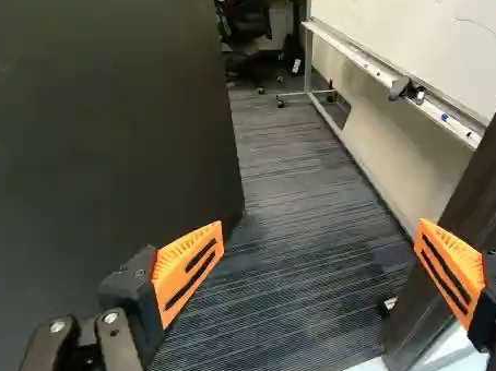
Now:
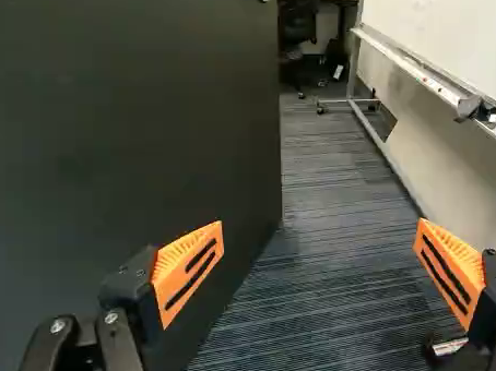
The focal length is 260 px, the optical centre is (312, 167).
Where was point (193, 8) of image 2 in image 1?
[125, 0]
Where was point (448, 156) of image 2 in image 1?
[394, 135]
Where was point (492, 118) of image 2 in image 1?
[419, 95]
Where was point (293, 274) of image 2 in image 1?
[258, 257]
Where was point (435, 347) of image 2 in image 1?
[386, 303]
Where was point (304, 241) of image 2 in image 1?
[268, 226]
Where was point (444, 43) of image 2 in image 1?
[379, 31]
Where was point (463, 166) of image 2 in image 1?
[406, 143]
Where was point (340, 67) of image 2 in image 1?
[298, 61]
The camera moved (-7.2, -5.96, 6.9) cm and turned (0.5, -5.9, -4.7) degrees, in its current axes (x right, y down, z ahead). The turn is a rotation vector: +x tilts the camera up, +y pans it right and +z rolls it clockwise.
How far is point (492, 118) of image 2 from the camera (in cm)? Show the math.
Match in image 1: (419, 95)
Lens distortion: small
Without the rotation = (419, 95) rotated by (-0.5, 5.9, 4.7) degrees = (457, 104)
Parallax in x = 457 - 492 = -35 px
Pixels from centre = 457 - 312 = 145 px
Depth = (focal length * move right - pixels from centre * move ahead) / parallax = (260 * (-7.2) - 145 * 6.9) / (-35) = (-1872 - 1000.5) / (-35) = -2872.5 / (-35) = 82.1 cm
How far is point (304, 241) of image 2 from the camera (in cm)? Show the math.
Match in image 1: (268, 226)
Lens distortion: small
Without the rotation = (268, 226) rotated by (-0.5, 5.9, 4.7) degrees = (290, 225)
Parallax in y = 225 - 241 = -16 px
Pixels from centre = 225 - 167 = 58 px
Depth = (focal length * move down - pixels from centre * move ahead) / parallax = (260 * (-5.96) - 58 * 6.9) / (-16) = (-1549.6 - 400.2) / (-16) = -1949.8 / (-16) = 121.9 cm
